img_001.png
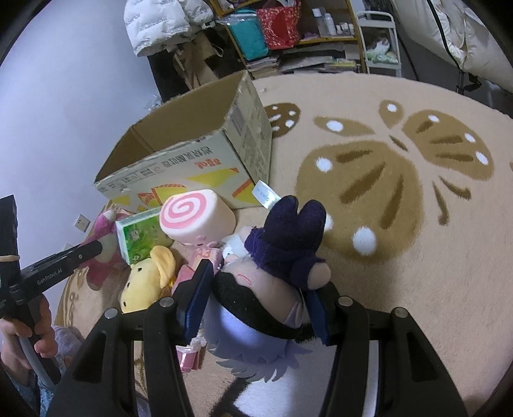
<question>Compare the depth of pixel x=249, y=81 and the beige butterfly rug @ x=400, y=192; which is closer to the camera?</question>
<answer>the beige butterfly rug @ x=400, y=192</answer>
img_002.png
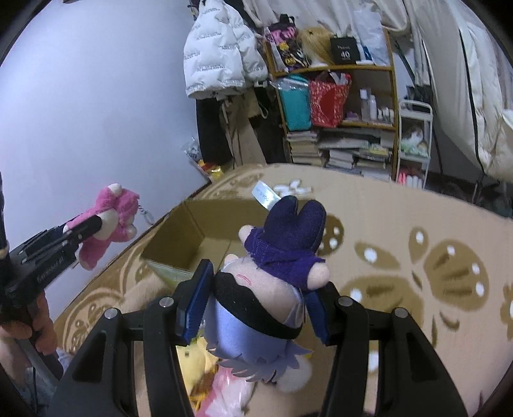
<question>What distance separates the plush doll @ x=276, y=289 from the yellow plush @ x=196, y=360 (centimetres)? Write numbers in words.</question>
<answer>twenty-one centimetres</answer>
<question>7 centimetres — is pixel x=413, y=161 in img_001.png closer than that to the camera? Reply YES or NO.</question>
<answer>NO</answer>
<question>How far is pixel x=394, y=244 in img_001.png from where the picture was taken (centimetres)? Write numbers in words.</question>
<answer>fifteen centimetres</answer>
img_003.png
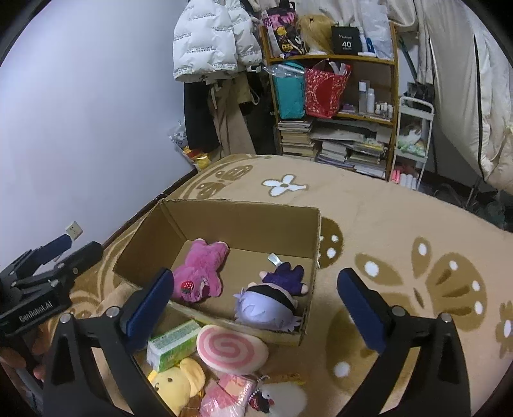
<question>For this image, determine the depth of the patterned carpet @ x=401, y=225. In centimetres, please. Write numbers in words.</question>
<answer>thirty-one centimetres</answer>
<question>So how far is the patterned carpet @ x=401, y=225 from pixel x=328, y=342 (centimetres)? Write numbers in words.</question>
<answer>twenty-seven centimetres</answer>
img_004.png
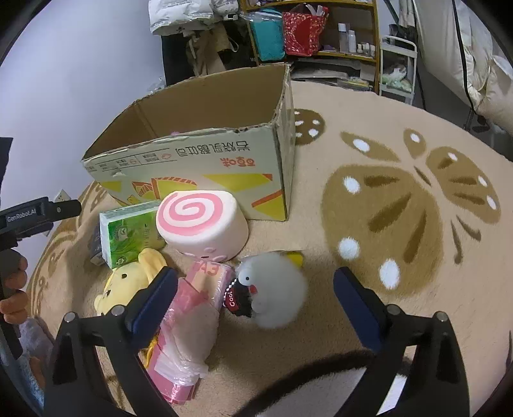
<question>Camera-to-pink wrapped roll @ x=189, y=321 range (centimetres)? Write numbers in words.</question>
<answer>thirteen centimetres</answer>
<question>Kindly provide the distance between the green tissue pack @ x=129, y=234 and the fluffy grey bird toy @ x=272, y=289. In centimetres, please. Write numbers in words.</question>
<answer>fourteen centimetres</answer>
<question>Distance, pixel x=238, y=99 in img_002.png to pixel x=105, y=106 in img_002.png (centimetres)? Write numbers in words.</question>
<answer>eighty-four centimetres</answer>
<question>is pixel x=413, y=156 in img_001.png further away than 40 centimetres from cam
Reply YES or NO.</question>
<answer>NO</answer>
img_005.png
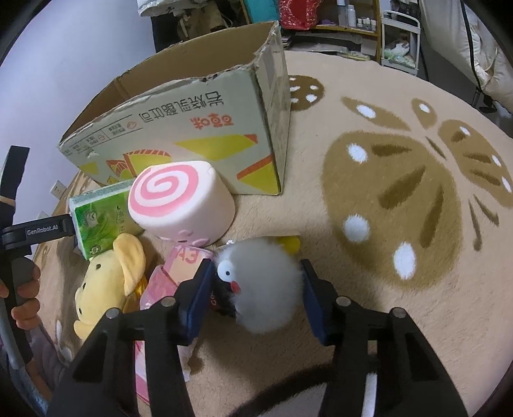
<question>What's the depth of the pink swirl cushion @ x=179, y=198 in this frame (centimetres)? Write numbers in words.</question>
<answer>twelve centimetres</answer>
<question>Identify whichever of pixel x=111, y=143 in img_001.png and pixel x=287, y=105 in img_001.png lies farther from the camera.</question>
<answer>pixel x=111, y=143 in img_001.png</answer>
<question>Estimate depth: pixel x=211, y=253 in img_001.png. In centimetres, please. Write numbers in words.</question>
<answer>twenty centimetres</answer>
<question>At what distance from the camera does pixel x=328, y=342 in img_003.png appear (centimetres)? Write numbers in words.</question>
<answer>twenty centimetres</answer>
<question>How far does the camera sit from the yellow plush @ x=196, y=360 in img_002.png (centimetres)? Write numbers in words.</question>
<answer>twenty centimetres</answer>
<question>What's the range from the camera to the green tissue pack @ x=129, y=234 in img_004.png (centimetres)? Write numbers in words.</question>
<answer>fifteen centimetres</answer>
